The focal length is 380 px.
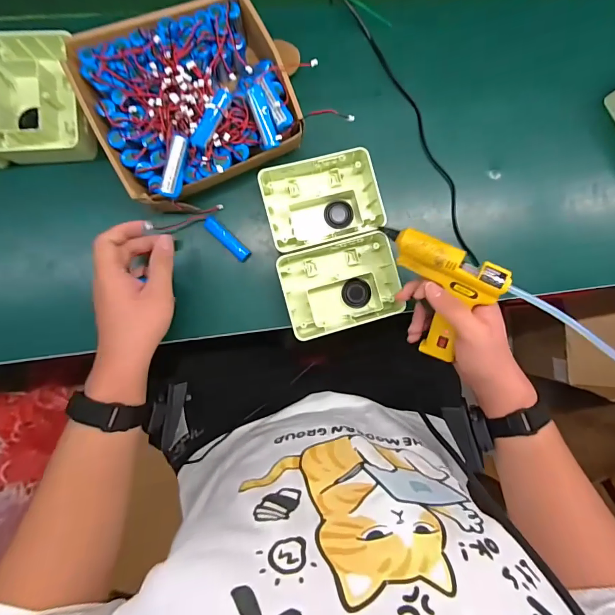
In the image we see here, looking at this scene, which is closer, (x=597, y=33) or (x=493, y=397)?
(x=493, y=397)

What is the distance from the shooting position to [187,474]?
1.928 ft

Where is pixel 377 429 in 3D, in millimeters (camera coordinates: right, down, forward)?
(85, 140, 460)

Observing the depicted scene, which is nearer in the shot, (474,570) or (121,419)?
(474,570)

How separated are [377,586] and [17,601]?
309mm

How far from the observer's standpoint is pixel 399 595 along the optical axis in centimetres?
25.7

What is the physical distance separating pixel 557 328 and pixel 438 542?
3.231 ft

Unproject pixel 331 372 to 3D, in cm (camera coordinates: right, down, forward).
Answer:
(4.2, 10.0, 62.0)

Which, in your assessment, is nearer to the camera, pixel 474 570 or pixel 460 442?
pixel 474 570

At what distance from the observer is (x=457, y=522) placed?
308 millimetres

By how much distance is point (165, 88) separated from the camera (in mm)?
393

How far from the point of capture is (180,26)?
405mm

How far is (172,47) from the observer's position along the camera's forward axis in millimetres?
401

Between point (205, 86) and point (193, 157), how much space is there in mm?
81

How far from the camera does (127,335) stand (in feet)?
1.290

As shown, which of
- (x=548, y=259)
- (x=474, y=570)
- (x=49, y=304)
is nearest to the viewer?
(x=474, y=570)

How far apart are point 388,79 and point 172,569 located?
0.565 metres

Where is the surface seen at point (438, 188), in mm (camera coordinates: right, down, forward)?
(183, -168, 495)

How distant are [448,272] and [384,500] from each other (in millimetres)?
215

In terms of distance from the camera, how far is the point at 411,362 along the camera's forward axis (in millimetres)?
602

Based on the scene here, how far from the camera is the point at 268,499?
0.349m

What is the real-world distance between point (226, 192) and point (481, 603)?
0.456 meters

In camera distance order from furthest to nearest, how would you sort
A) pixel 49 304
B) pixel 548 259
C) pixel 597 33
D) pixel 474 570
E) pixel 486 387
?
pixel 49 304 > pixel 548 259 > pixel 597 33 > pixel 486 387 > pixel 474 570
